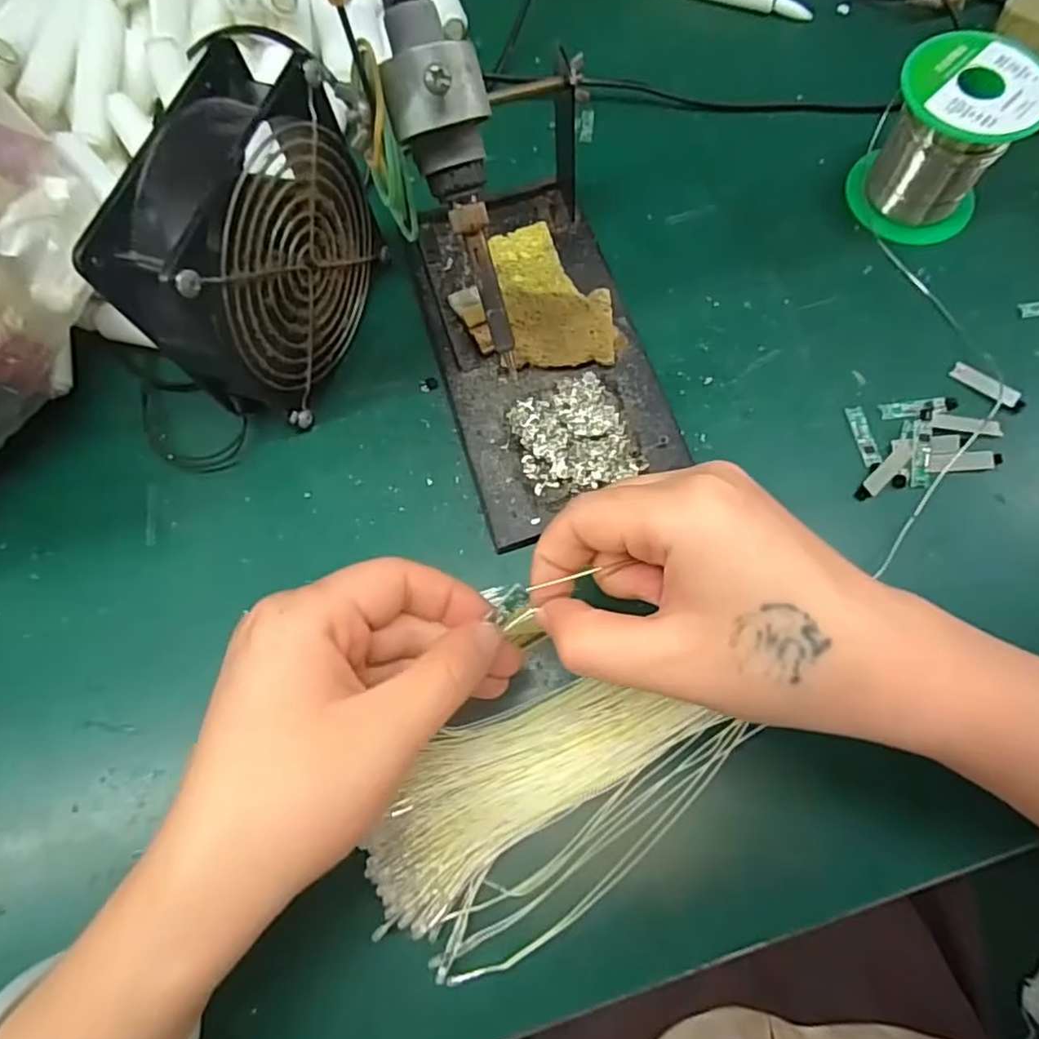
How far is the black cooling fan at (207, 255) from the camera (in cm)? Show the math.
Edges: (316, 64), (148, 341)
True size ≈ 14.5 cm
Size in the image = √((316 − 148)² + (341 − 64)²) = 324 px
Focal length ≈ 640 px
Depth = focal length × true size / size in the image = 640 × 14.5 / 324 = 28.6 cm
